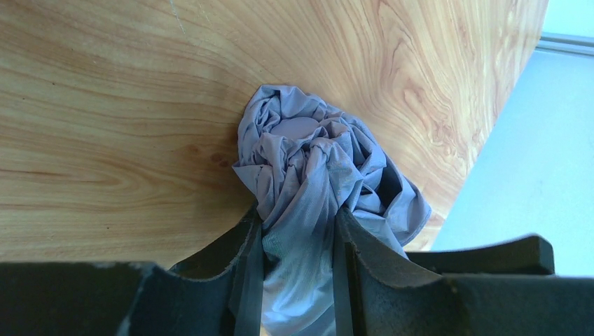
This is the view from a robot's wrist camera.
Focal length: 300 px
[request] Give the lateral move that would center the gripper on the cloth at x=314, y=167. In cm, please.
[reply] 0.6 cm right
